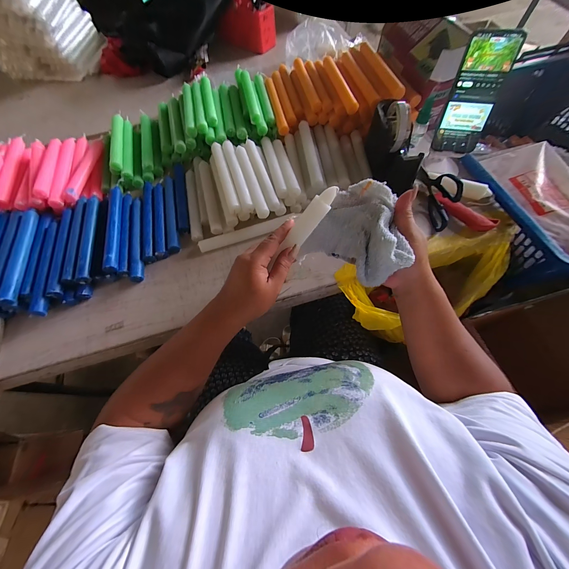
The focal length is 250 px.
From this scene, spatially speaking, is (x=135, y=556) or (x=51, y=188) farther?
(x=51, y=188)

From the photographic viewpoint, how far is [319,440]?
0.22 m

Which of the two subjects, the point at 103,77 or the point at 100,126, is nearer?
the point at 100,126

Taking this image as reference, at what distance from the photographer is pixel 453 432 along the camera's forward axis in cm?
21.1

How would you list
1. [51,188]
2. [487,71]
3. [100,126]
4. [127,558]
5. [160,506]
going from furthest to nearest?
[100,126] → [51,188] → [487,71] → [160,506] → [127,558]

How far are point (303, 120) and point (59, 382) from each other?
3.088 feet

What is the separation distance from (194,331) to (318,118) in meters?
0.53

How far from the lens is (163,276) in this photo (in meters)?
0.47

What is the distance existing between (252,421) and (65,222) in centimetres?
53.5

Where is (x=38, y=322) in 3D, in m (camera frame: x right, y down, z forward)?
(-0.436, 0.068, 0.446)

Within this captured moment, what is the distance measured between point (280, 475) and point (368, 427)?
8.3 centimetres

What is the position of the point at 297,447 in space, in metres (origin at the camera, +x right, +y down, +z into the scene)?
(0.011, 0.140, 0.215)

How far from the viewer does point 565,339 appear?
2.135 ft

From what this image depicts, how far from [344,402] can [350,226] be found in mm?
205

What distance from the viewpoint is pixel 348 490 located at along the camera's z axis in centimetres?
18.1

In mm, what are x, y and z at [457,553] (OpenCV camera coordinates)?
(100, 156, 146)

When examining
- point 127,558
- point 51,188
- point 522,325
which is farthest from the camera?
point 522,325

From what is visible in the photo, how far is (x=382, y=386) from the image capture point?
256mm

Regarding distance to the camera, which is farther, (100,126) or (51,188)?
(100,126)

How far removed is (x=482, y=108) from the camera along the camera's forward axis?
43.0 centimetres

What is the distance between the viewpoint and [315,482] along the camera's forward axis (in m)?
0.19

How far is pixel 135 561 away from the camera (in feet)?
0.54

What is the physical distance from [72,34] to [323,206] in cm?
111.9
